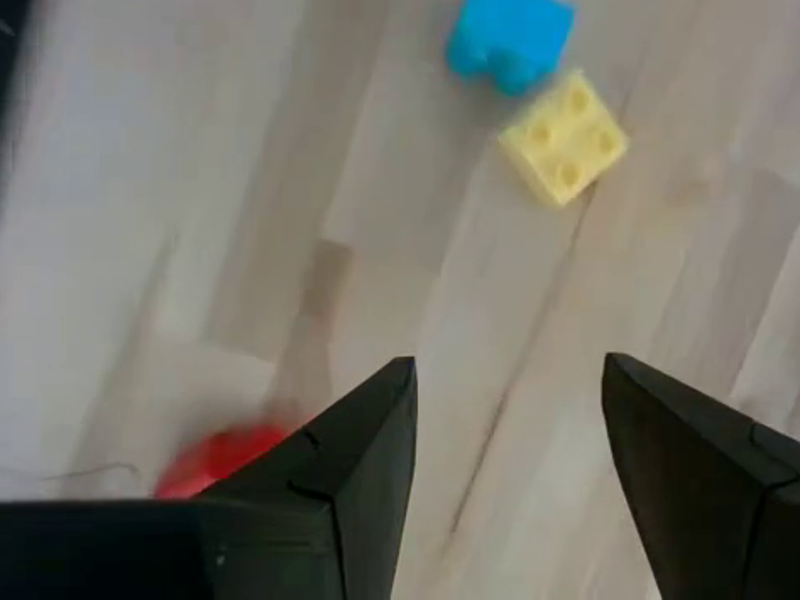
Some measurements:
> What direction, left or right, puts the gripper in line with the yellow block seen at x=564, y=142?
right
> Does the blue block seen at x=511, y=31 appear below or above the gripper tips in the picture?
above
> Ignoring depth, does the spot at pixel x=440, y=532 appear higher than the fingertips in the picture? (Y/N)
N
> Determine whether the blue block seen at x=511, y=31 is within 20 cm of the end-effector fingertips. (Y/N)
Y
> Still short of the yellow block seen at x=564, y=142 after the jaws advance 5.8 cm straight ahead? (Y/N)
Y
